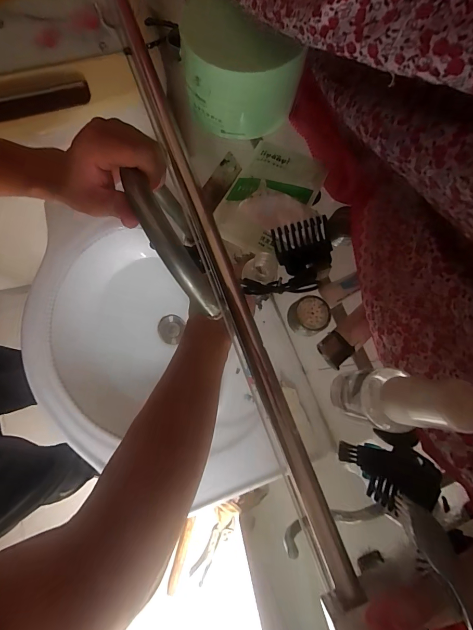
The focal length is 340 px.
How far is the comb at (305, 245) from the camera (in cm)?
23.4
